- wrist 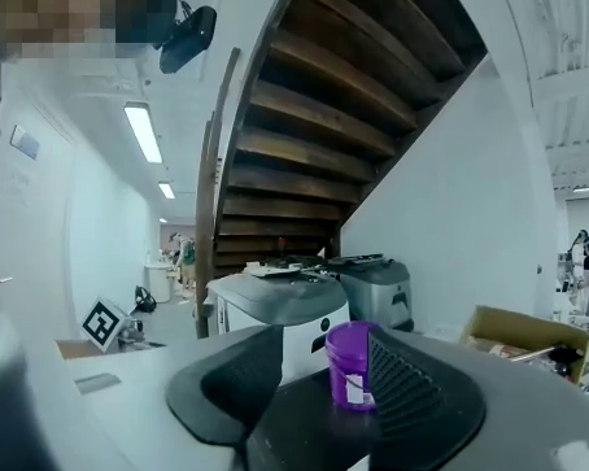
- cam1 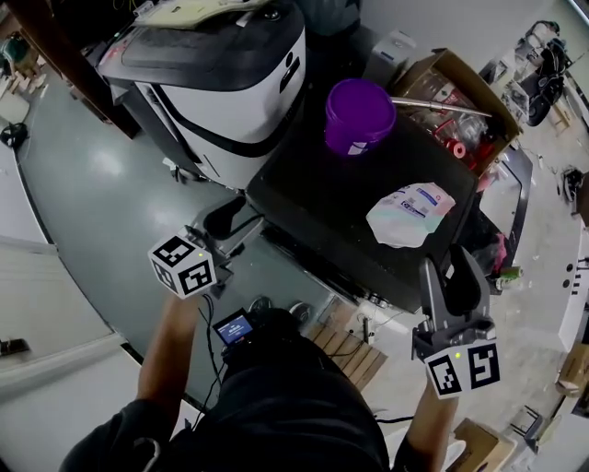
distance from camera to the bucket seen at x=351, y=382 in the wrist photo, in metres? 0.35m
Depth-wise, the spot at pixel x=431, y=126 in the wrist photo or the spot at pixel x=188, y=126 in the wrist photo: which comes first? The spot at pixel x=431, y=126 in the wrist photo
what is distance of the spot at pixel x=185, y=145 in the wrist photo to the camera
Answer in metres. 2.46m
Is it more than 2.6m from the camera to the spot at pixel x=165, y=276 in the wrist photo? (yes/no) Yes
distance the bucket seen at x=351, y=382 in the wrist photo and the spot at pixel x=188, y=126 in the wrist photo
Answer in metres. 2.68m
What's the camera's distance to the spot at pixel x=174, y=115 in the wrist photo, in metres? 1.80m
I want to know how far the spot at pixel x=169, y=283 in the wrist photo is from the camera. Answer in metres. 4.00m
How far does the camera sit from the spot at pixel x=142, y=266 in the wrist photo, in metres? 3.57m
